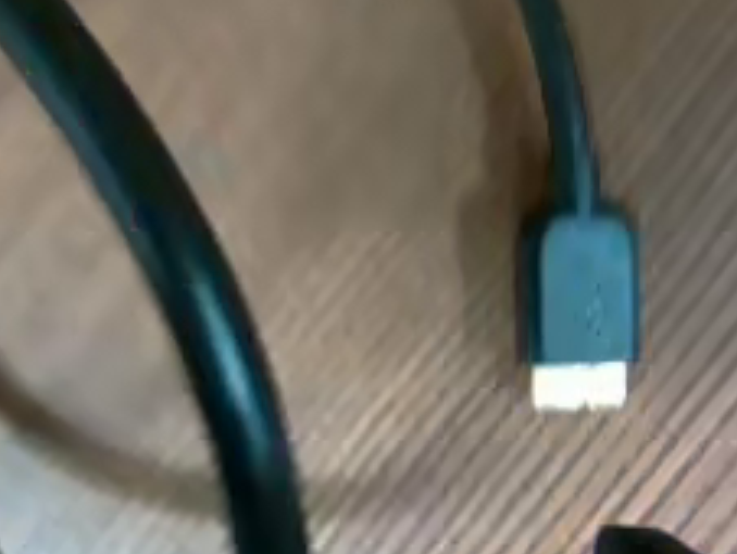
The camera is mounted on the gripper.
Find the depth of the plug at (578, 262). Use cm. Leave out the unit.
14.0
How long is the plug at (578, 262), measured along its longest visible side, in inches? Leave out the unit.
1.0
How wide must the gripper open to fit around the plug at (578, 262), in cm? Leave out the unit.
1.5
